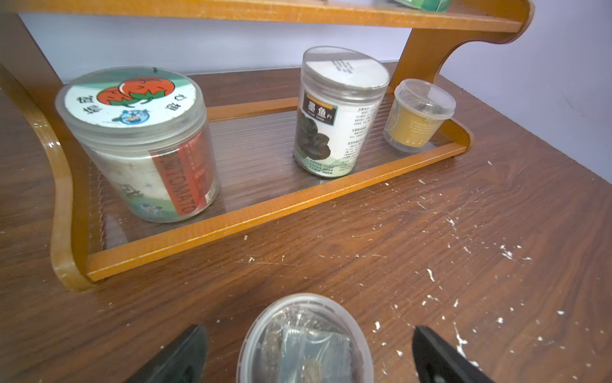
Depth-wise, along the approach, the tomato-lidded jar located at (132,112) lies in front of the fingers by 8.5 cm.
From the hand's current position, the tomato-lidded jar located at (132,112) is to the left.
